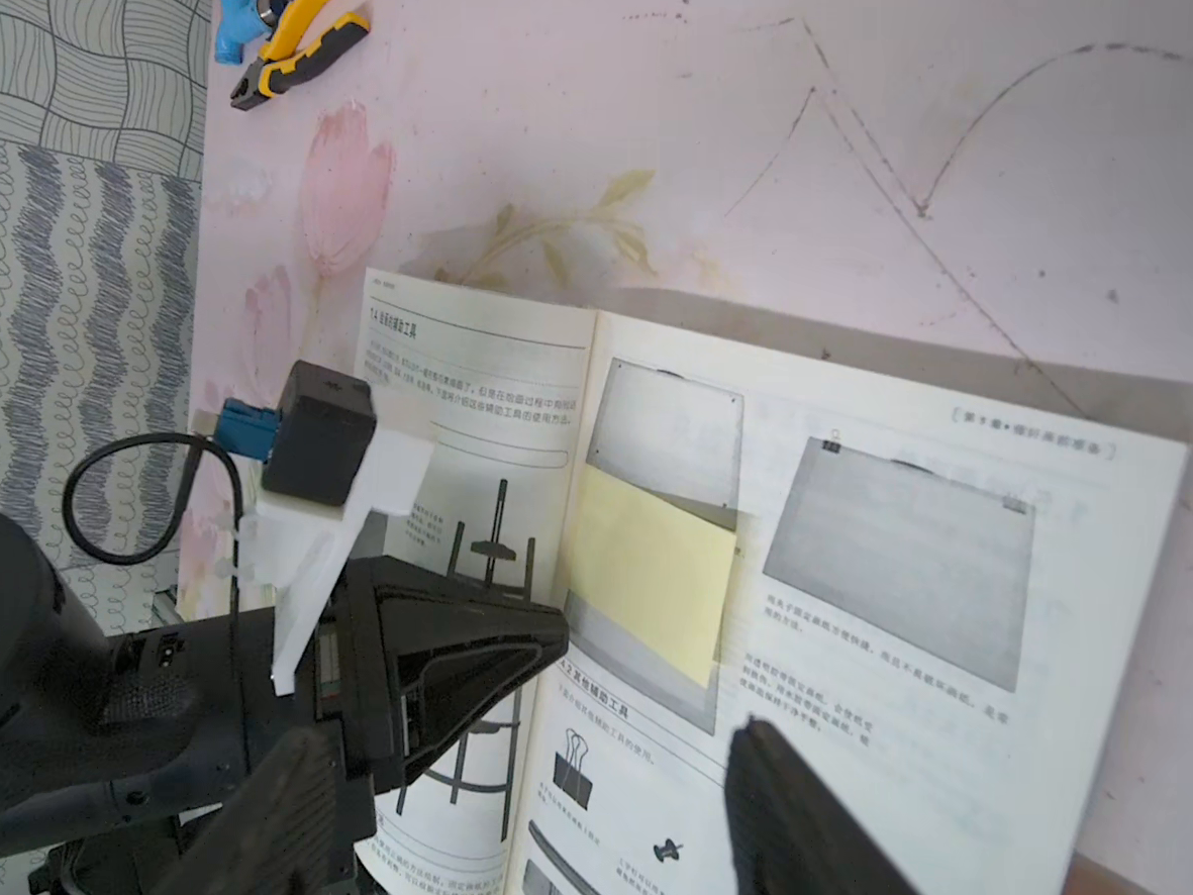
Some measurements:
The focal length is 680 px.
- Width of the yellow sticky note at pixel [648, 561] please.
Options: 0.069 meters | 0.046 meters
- 0.069 meters
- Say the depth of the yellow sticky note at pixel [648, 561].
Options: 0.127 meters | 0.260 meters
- 0.260 meters
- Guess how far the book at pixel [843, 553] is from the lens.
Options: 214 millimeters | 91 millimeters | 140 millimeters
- 214 millimeters
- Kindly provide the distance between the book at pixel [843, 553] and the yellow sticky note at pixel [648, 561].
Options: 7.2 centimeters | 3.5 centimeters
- 7.2 centimeters
